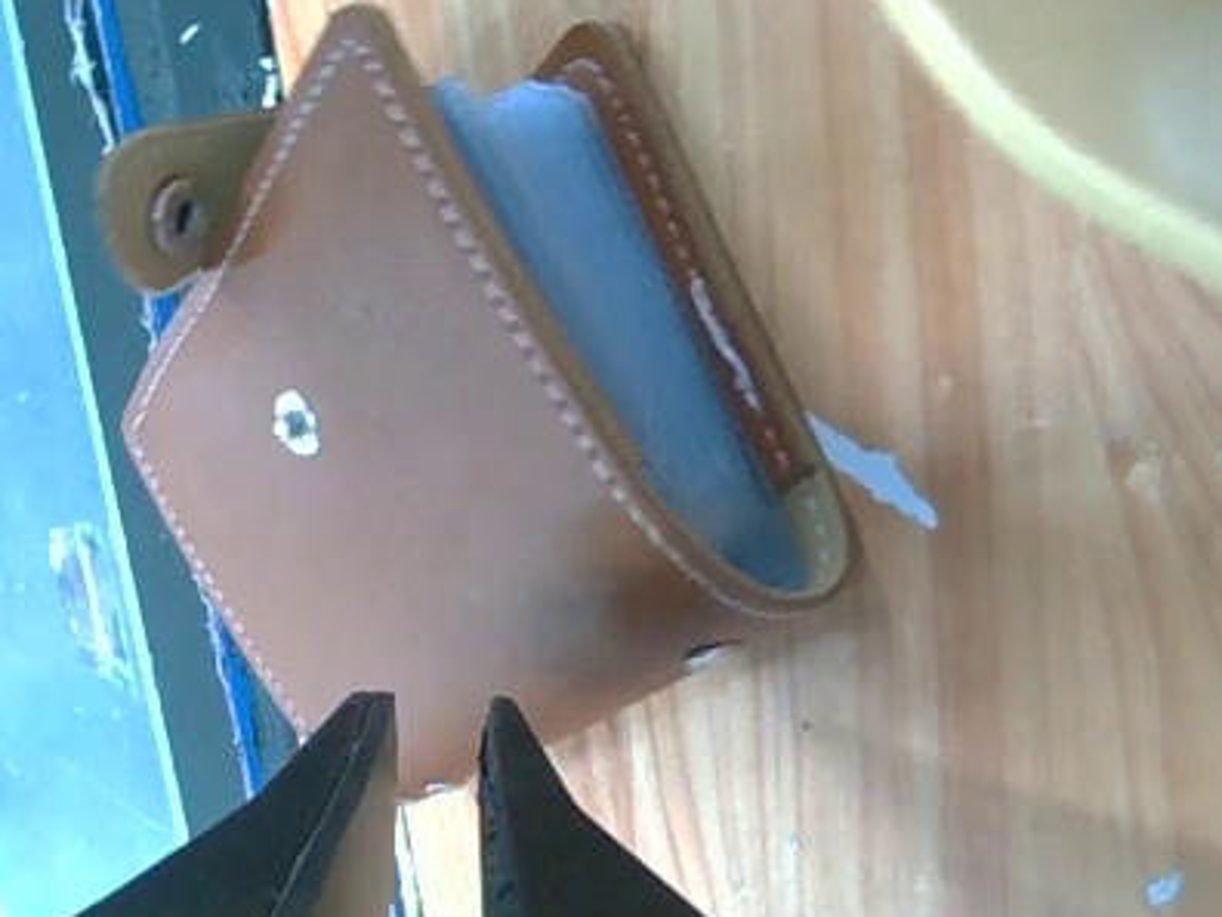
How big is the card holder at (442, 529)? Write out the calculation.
Actual size ≈ 7.9 cm
Edges: (298, 86), (610, 710)
Size in pixels = √((610 - 298)² + (710 - 86)²) = 698 px
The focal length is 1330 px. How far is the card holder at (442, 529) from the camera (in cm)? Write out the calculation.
Depth = focal length · actual size / size in pixels = 1330 · 7.9 / 698 = 15.1 cm
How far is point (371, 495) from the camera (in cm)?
16.7
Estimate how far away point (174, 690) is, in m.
0.335
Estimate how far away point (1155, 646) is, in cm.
11.4
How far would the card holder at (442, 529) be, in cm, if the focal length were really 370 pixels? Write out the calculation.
Depth = focal length · actual size / size in pixels = 370 · 7.9 / 698 = 4.2 cm
